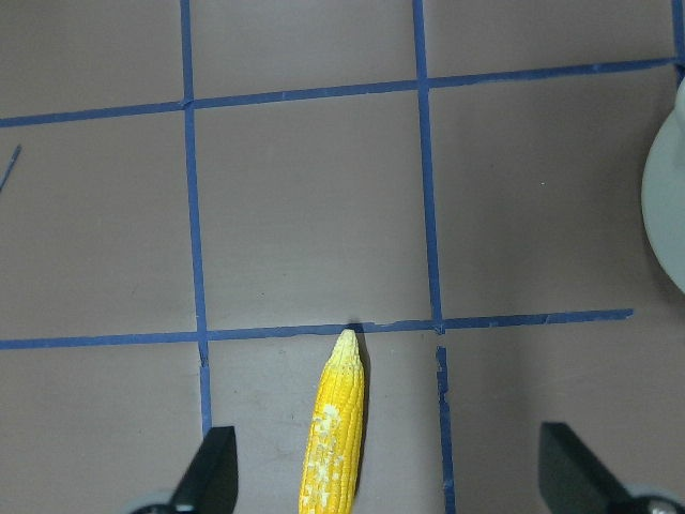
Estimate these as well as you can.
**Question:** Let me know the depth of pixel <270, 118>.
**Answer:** 50.3cm

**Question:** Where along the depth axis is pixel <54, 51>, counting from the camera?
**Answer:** 52.4cm

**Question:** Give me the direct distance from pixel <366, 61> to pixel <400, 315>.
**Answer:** 25.6cm

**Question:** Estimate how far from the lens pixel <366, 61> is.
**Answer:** 49.5cm

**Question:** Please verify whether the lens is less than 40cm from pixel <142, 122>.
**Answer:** no

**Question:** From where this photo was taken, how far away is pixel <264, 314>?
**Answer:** 50.2cm

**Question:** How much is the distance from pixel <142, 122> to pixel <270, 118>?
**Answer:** 13.5cm

